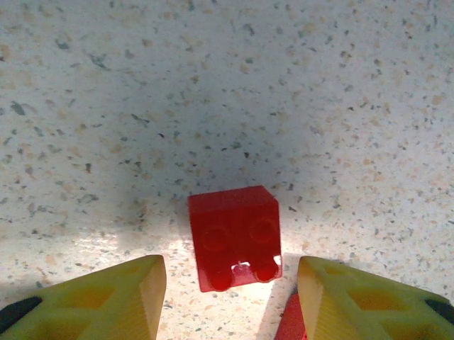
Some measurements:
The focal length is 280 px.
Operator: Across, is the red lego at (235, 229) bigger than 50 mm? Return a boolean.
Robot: False
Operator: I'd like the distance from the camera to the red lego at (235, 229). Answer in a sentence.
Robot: It's 93 mm away.
